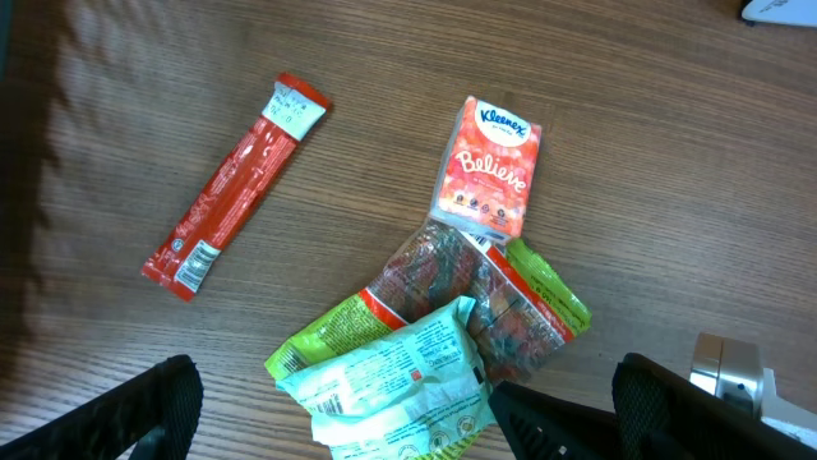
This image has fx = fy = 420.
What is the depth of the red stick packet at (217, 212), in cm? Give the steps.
Physical span ≈ 15.2 cm
Endpoints: (165, 286), (308, 85)
Apparent span = √((308 - 165)² + (286 - 85)²) = 247 px
Depth = focal length · physical span / apparent span = 420 · 15.2 / 247 = 25.8 cm
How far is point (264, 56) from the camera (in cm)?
25.1
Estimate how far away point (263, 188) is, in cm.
25.0
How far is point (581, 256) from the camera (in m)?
0.29
